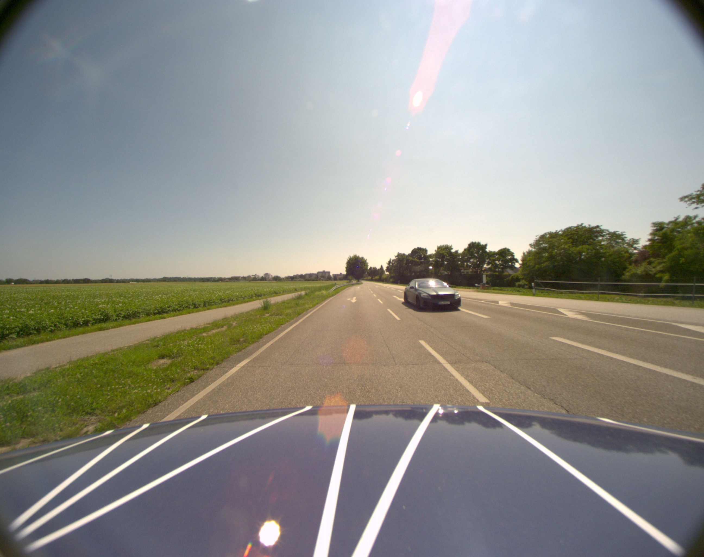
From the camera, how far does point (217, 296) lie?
21.7 m

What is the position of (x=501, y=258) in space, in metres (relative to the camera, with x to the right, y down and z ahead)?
(47.68, -7.29, 79.35)

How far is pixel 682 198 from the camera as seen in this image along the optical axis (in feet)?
103

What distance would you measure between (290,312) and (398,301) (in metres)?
7.69

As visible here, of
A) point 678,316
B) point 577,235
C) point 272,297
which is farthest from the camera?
point 577,235

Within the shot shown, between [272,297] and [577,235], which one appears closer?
[272,297]

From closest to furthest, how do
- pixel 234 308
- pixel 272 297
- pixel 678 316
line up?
1. pixel 678 316
2. pixel 234 308
3. pixel 272 297

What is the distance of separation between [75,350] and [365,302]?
42.7ft

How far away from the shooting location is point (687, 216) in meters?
32.8

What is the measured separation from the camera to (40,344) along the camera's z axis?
23.4ft

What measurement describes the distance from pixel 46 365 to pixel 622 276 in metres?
64.2

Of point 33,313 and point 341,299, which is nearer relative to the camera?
point 33,313

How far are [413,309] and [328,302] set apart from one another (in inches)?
286

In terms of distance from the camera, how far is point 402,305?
1425cm

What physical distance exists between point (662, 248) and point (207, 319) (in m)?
54.1

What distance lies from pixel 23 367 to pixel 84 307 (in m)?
9.73

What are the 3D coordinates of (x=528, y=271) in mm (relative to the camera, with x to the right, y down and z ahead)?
(45214, -2424, 63985)

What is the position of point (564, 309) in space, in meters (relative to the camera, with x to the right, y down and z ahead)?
(9.59, 1.26, 11.24)

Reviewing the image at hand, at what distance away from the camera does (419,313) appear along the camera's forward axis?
11.2 metres

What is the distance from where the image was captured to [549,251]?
63.9 metres

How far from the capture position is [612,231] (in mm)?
52231

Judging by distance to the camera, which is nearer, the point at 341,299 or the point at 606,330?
the point at 606,330

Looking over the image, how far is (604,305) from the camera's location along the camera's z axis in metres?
13.3
